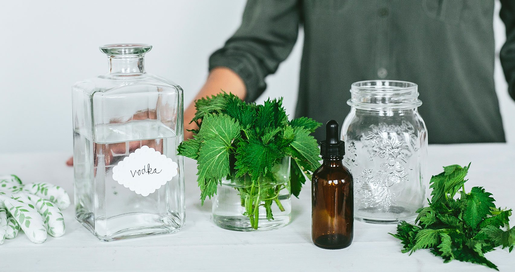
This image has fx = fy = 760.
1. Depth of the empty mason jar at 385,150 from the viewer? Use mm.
About 742 millimeters
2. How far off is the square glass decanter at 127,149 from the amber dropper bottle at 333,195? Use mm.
About 191 millimeters
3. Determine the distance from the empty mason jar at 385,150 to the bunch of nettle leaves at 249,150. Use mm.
About 144 millimeters
